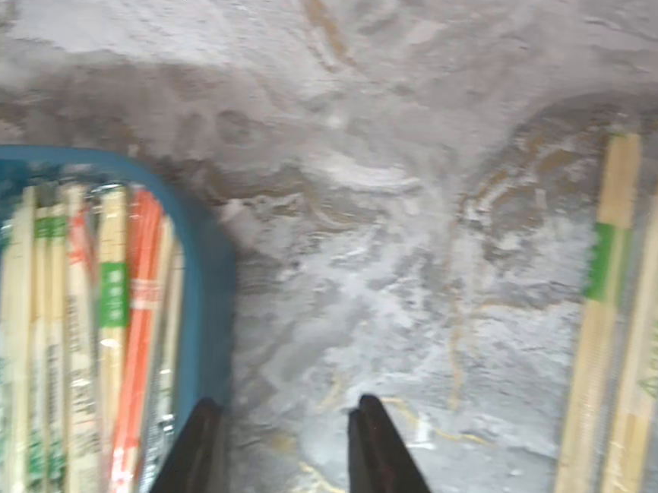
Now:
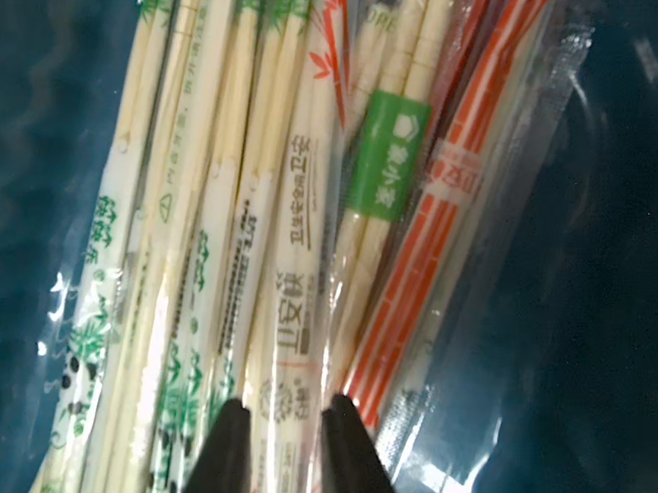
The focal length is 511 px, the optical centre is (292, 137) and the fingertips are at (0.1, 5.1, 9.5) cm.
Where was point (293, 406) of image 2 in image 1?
[89, 445]
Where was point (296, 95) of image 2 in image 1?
[65, 275]
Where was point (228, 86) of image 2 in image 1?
[35, 279]
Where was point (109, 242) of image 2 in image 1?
out of view
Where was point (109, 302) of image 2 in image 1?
[1, 418]
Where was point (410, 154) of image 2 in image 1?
[123, 289]
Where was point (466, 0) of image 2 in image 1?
[131, 207]
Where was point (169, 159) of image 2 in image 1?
[16, 326]
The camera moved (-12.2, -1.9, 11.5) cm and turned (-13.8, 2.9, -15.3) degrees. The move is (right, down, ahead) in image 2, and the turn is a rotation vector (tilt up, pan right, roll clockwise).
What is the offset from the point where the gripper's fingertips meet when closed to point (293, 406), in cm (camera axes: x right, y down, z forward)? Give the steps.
In image 1: (89, 445)
Lens distortion: small
Without the rotation = (89, 445) rotated by (13.8, -2.9, 15.3) degrees = (25, 242)
Shift in x = 25 − 293 = -268 px
Pixels from centre = 25 − 292 = -267 px
Depth = (focal length × move right − pixels from centre × move ahead) / shift = (511 × (-12.2) − (-267) × 11.5) / (-268) = (-6234.2 − (-3070.5)) / (-268) = -3163.7 / (-268) = 11.8 cm
Right of the camera ≈ 0.0 cm
Down from the camera ≈ 5.8 cm
From the fingertips = (right, down, depth) − fingertips = (0.0, 5.8, 11.8) − (0.1, 5.1, 9.5) = (-0.1, 0.7, 2.3) cm
If I closed now, would that point be between the fingertips? no
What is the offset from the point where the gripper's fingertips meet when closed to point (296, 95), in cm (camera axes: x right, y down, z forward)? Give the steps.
In image 1: (65, 275)
Lens distortion: small
Without the rotation = (65, 275) rotated by (13.8, -2.9, 15.3) degrees = (26, 84)
Shift in x = 26 − 296 = -270 px
Pixels from centre = 26 − 292 = -266 px
Depth = (focal length × move right − pixels from centre × move ahead) / shift = (511 × (-12.2) − (-266) × 11.5) / (-270) = (-6234.2 − (-3059)) / (-270) = -3175.2 / (-270) = 11.8 cm
Right of the camera = (x − centre x) × depth / focal length = (296 − 292) × 11.8 / 511 = 0.1 cm
Down from the camera = (y − centre y) × depth / focal length = (95 − 137) × 11.8 / 511 = -1.0 cm
From the fingertips = (right, down, depth) − fingertips = (0.1, -1.0, 11.8) − (0.1, 5.1, 9.5) = (0.0, -6.1, 2.3) cm
If I closed now, would that point be between the fingertips? no
